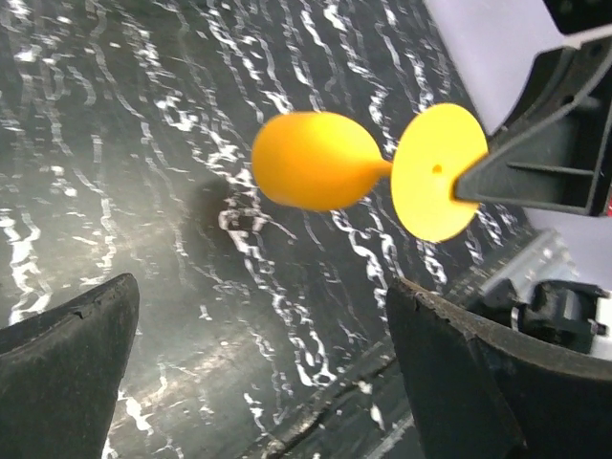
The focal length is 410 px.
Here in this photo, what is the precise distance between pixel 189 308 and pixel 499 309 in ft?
1.38

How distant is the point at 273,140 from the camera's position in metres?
0.32

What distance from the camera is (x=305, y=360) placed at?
0.44 meters

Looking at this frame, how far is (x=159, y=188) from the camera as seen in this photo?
0.39 meters

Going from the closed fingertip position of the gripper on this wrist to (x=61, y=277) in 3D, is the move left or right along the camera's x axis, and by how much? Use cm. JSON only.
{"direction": "left", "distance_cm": 18.8}

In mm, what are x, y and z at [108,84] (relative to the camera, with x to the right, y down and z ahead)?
(-193, -141, 386)

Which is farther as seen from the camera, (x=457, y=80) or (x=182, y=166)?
(x=457, y=80)

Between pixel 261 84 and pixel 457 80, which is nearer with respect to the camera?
pixel 261 84

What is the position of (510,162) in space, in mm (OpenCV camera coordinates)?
(117, -39, 250)

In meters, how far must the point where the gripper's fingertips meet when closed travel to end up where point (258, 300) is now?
0.28

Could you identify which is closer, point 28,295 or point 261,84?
point 28,295

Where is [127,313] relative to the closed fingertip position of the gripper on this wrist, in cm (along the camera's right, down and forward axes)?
(-4.3, 0.8, -1.7)

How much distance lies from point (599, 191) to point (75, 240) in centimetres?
37.8

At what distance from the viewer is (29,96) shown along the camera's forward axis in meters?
0.34

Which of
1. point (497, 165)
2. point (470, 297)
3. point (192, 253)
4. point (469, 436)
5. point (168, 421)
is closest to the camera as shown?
point (469, 436)

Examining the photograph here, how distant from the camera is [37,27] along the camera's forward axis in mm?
360

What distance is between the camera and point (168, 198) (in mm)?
395

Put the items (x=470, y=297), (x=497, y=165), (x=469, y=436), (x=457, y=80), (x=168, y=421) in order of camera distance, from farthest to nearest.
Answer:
1. (x=457, y=80)
2. (x=470, y=297)
3. (x=168, y=421)
4. (x=497, y=165)
5. (x=469, y=436)

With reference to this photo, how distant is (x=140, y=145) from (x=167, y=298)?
15.1 centimetres

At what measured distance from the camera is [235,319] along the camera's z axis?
0.41 m

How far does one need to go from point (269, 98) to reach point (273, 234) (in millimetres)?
168

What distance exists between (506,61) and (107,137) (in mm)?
659

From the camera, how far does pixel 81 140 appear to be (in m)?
0.36

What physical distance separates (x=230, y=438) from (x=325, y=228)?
24.7 centimetres

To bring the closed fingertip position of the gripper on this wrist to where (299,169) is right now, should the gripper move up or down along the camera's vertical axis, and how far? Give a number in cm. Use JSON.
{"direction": "up", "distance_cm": 6.3}

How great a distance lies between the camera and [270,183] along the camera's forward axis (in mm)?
332

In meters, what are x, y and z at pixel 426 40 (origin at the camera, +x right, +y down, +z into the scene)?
(0.198, -0.314, 0.708)
